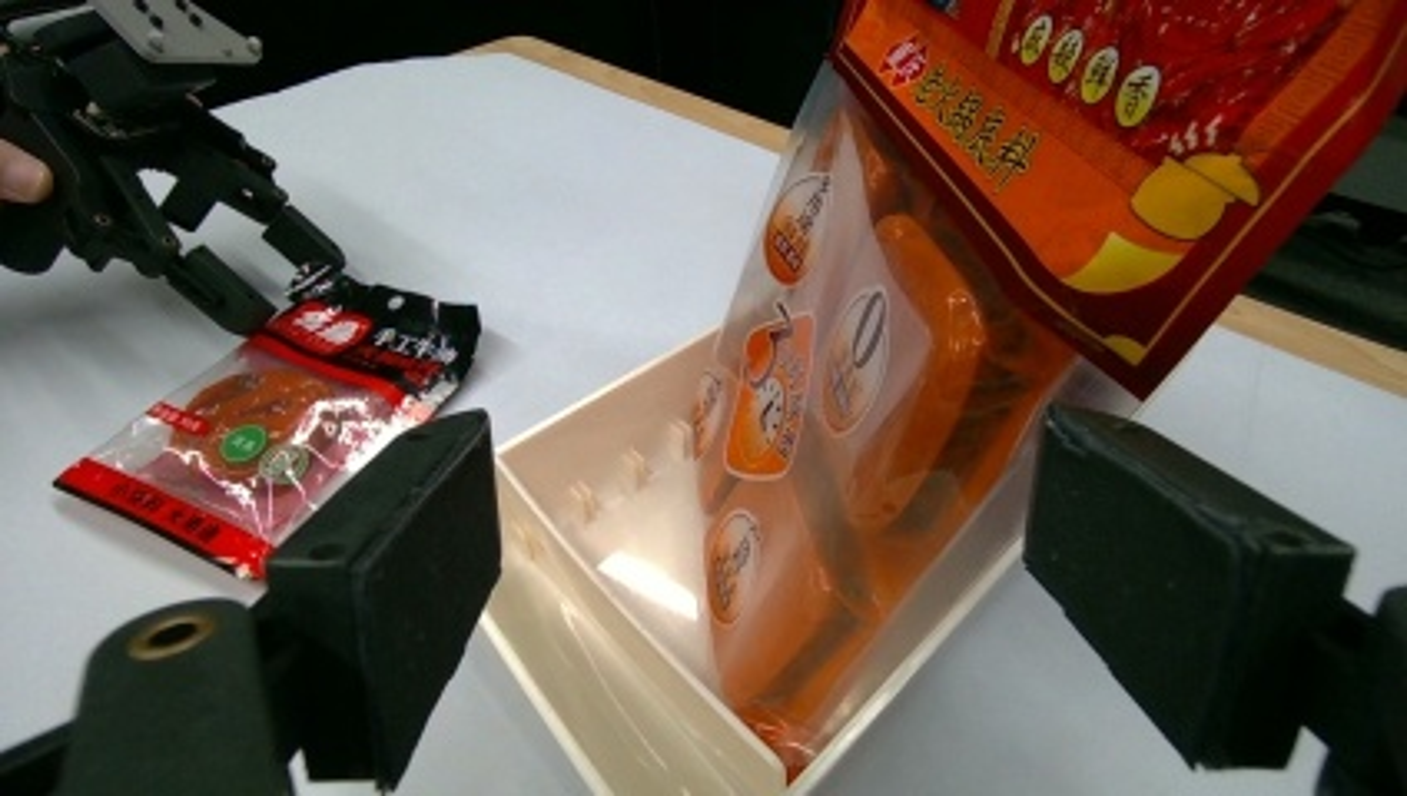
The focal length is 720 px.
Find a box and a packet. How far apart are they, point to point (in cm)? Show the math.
Box: pixel (582, 661), depth ≈ 24.2 cm
Packet: pixel (283, 426), depth ≈ 29.2 cm
Gap across the image ≈ 15.1 cm
Depth gap = 29.2 - 24.2 = 5.0 cm
Straight-line distance = √(gap across the image² + depth gap²) = √(15.1² + 5.0²) = 15.9 cm
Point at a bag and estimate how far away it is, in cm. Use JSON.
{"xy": [864, 383], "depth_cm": 16.1}
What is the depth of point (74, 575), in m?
0.26
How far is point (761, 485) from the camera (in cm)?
21.0
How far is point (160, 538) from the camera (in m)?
0.28
